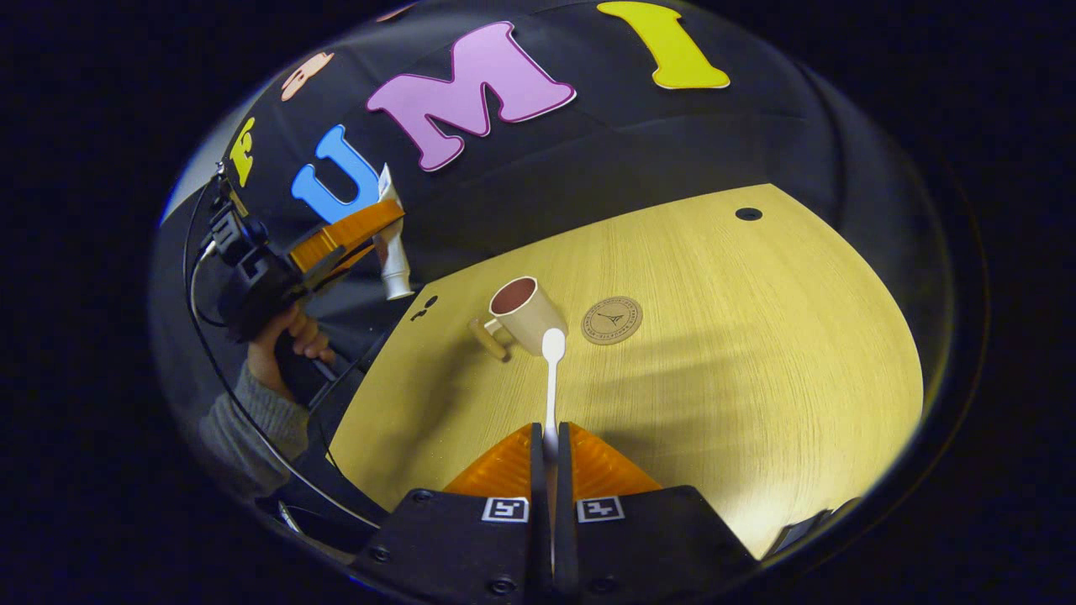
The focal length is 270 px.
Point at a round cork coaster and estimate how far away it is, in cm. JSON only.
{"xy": [612, 320], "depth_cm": 36.4}
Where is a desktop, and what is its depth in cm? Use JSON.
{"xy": [714, 353], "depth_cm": 24.5}
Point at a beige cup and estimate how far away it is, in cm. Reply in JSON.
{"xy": [525, 315], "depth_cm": 32.9}
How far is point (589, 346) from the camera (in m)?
0.351
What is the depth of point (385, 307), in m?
0.974
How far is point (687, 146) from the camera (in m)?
0.394
